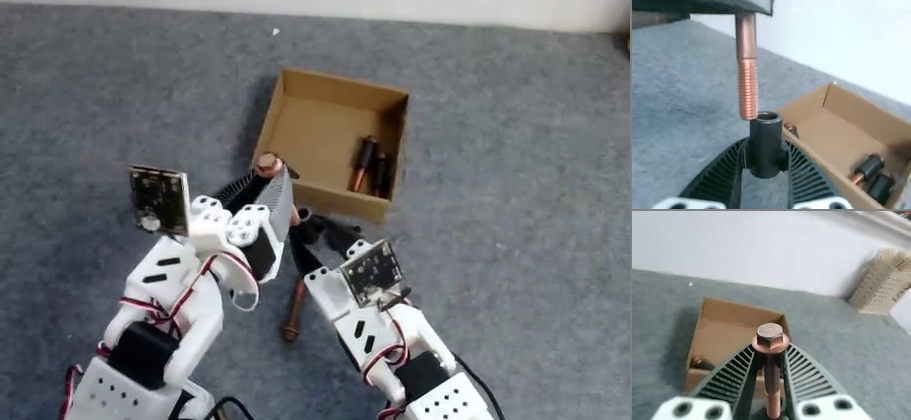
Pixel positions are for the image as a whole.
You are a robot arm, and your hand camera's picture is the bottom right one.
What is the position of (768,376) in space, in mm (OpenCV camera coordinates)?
(-2, 38, 123)

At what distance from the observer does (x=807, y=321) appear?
512 millimetres

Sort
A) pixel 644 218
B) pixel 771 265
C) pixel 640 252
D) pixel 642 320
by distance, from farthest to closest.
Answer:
1. pixel 771 265
2. pixel 640 252
3. pixel 644 218
4. pixel 642 320

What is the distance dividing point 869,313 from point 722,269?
0.514 m

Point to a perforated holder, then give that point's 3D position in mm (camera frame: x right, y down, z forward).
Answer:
(881,281), at (329, -103, 592)

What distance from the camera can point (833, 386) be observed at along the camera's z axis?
8.6 cm

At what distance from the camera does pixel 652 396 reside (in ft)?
0.815

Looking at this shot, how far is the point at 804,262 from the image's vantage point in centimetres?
53.2

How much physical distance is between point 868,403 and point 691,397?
385 mm

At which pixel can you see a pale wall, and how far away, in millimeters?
(763, 250), 474 millimeters

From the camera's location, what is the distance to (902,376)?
0.477 meters

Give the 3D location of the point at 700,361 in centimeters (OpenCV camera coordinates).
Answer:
(-10.3, 6.8, 28.9)

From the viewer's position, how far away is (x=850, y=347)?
0.491 meters

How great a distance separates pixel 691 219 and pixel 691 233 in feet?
0.091

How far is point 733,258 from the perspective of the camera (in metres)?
0.466

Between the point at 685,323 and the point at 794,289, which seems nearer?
the point at 685,323

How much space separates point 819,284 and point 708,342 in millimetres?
391

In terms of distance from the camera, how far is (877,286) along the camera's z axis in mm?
602

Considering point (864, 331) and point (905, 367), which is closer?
point (905, 367)
